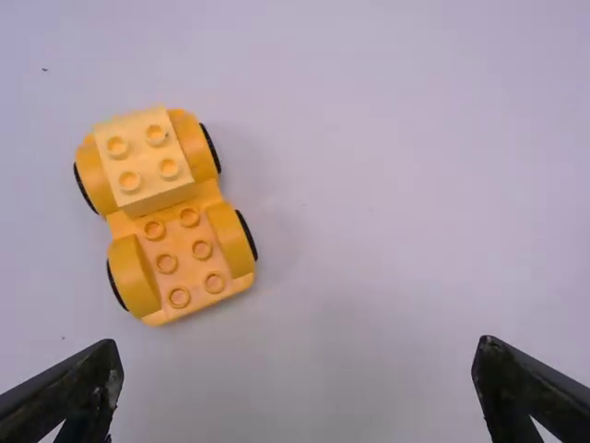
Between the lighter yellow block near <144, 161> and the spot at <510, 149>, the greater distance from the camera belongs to the spot at <510, 149>.
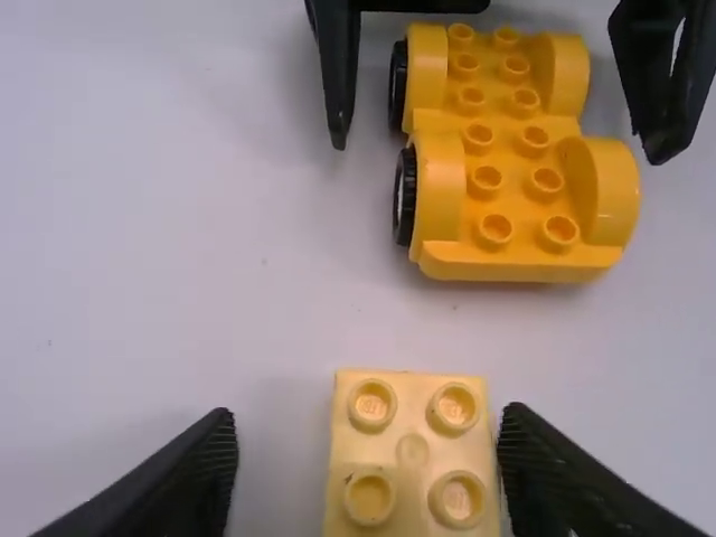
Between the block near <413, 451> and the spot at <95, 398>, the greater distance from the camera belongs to the spot at <95, 398>.
